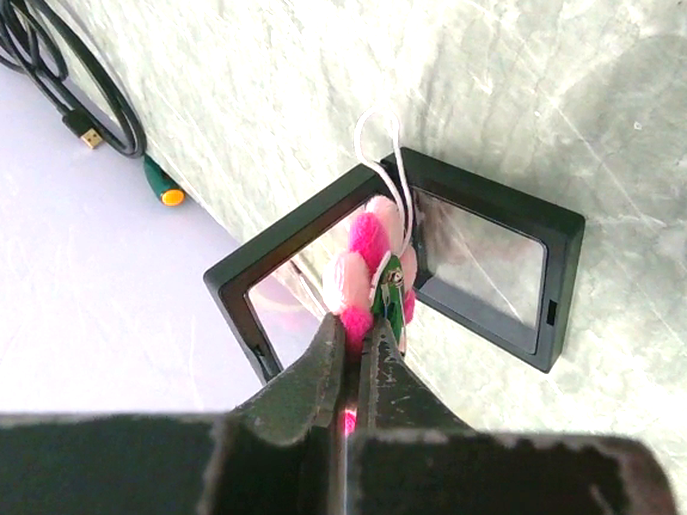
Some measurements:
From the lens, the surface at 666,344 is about 14.3 cm away.
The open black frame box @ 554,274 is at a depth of 14.5 cm.
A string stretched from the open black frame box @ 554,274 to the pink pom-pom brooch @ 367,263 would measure 5.6 cm.
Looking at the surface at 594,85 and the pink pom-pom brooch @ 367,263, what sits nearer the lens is the surface at 594,85.
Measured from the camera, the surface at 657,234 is 12.3 cm away.
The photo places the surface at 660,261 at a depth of 12.8 cm.
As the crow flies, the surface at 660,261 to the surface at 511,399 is 12.2 cm.
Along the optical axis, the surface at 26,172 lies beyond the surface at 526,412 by 20.2 cm.
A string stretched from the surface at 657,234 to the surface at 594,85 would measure 4.1 cm.
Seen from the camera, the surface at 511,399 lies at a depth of 23.1 cm.
